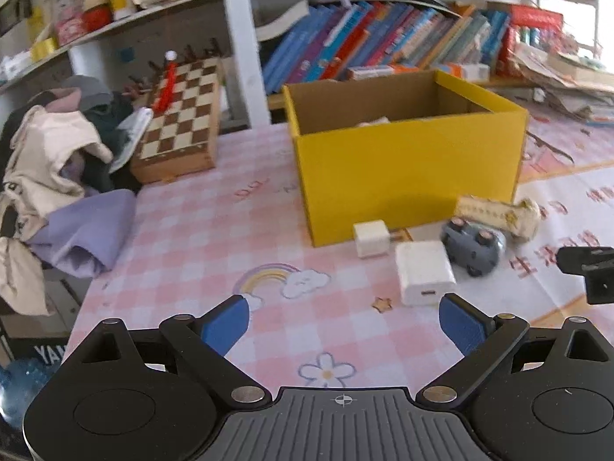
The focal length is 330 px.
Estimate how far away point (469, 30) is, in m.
0.667
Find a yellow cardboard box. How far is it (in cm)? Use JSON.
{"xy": [406, 161], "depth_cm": 29.0}
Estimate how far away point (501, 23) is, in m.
0.668
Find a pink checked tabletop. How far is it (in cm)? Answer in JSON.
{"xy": [191, 249], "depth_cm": 33.7}
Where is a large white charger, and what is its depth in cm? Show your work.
Pixel: (425, 273)
Endpoints: (397, 277), (451, 268)
Apparent span = √((451 − 397)² + (277 − 268)²) = 55 px
Actual span ≈ 4.5 cm
Depth = focal length × actual span ÷ apparent span = 330 × 4.5 ÷ 55 = 27.0 cm
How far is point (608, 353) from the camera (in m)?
0.061
